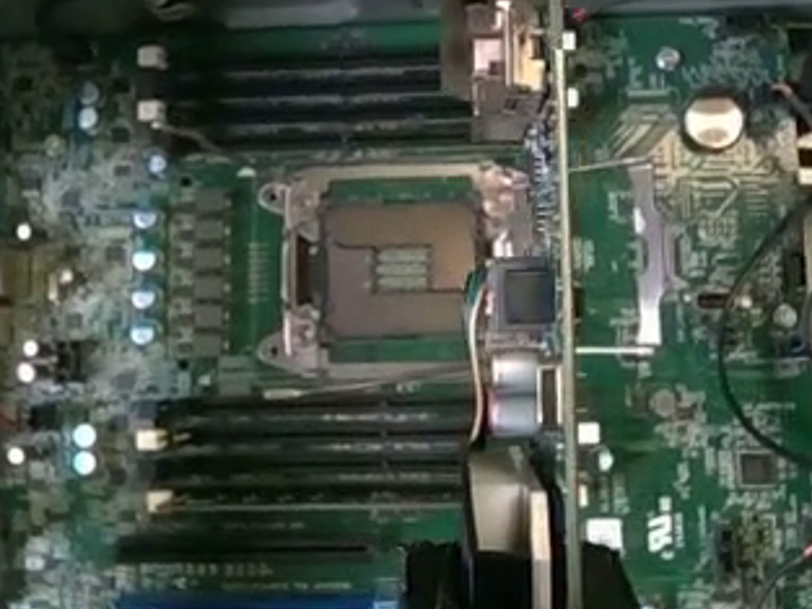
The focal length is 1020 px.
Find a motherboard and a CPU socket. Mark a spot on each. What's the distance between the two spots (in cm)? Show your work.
Motherboard: pixel (252, 226), depth ≈ 37.3 cm
CPU socket: pixel (385, 239), depth ≈ 36.8 cm
Offset in the image plane ≈ 4.9 cm
Depth offset = 37.3 − 36.8 = 0.5 cm
Total distance = √(offset in the image plane² + depth offset²) = √(4.9² + 0.5²) = 4.9 cm
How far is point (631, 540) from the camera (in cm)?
34.9
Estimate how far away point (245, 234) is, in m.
0.37
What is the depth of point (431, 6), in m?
0.37
